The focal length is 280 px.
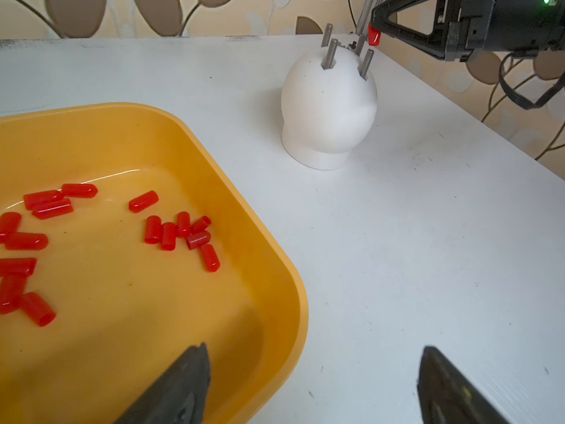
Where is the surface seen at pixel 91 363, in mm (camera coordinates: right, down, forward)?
(-118, 89, 192)

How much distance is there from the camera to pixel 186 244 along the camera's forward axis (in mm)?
252

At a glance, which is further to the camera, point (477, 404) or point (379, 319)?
point (379, 319)

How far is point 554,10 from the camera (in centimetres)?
18.5

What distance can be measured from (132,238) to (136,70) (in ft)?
0.884

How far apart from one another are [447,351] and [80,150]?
360 mm

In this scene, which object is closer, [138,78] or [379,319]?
[379,319]

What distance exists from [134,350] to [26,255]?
10.6 cm

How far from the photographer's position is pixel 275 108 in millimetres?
417

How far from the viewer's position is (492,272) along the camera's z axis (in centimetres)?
30.1

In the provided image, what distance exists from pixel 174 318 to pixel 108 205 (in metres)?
0.117

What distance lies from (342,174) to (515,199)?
30.2 centimetres

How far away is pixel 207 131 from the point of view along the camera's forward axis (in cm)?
35.5

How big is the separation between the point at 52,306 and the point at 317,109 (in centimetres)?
26.9

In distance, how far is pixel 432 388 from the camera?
8.0cm

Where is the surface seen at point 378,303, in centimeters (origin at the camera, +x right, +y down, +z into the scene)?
(9.1, 8.0, 25.2)

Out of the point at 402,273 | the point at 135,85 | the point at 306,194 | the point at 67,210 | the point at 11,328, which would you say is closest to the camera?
the point at 11,328

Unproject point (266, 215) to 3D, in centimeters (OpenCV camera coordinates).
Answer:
(-1.5, 0.3, 29.2)

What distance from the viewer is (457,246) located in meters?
0.315

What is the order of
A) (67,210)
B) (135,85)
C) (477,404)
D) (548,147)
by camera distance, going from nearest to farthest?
(477,404), (67,210), (135,85), (548,147)

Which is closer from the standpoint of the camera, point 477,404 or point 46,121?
point 477,404

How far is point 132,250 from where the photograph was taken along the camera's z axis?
24.1 centimetres

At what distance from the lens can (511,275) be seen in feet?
0.995
